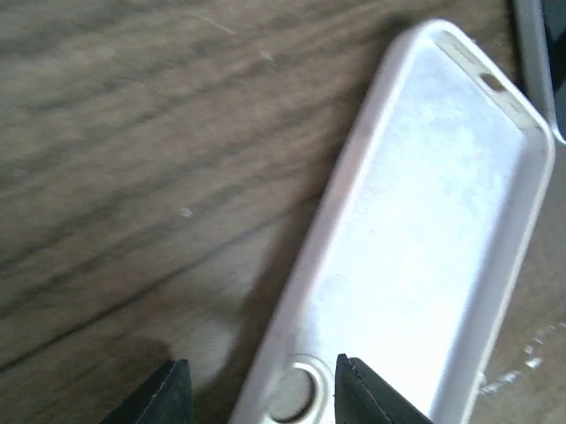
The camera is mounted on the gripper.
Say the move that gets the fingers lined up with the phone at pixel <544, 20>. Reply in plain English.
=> 10 cm to the right and 9 cm up in the gripper's own frame.
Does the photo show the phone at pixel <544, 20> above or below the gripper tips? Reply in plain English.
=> In the photo, the phone at pixel <544, 20> is above the gripper tips.
